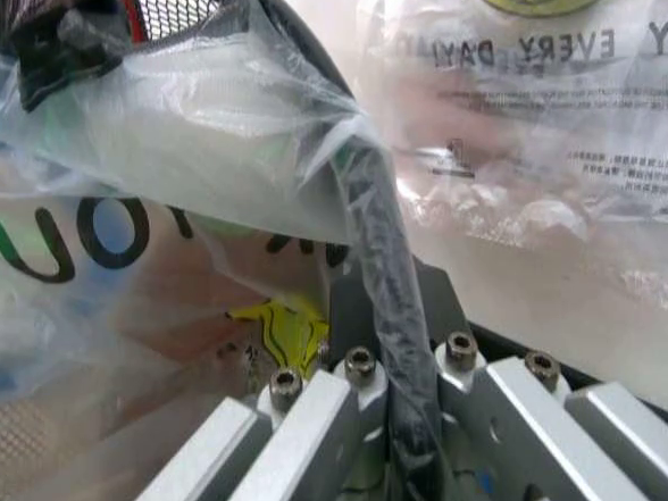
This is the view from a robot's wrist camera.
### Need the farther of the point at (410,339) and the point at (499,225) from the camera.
point at (499,225)

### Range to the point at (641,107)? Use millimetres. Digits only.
236

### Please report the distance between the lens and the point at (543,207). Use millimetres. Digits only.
283

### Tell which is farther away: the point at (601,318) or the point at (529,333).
point at (529,333)

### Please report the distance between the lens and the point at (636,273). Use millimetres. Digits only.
251

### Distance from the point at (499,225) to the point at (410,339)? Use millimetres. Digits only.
250

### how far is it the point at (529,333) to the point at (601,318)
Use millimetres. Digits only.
76

